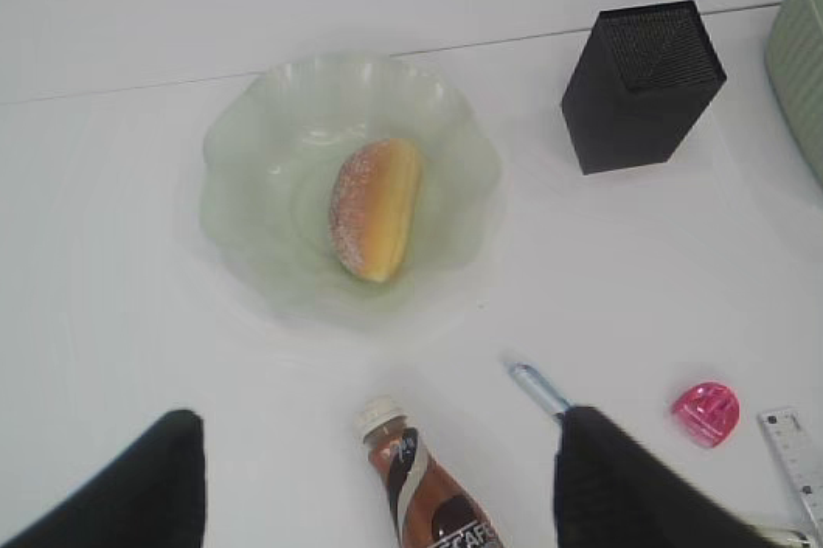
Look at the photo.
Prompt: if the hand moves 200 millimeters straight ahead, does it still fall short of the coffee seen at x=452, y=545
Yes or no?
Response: yes

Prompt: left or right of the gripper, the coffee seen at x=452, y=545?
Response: right

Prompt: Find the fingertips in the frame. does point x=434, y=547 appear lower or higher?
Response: lower

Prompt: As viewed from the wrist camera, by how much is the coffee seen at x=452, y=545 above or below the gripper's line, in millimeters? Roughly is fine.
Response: down: 246

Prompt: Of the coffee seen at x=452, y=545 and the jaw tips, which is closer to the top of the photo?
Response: the jaw tips

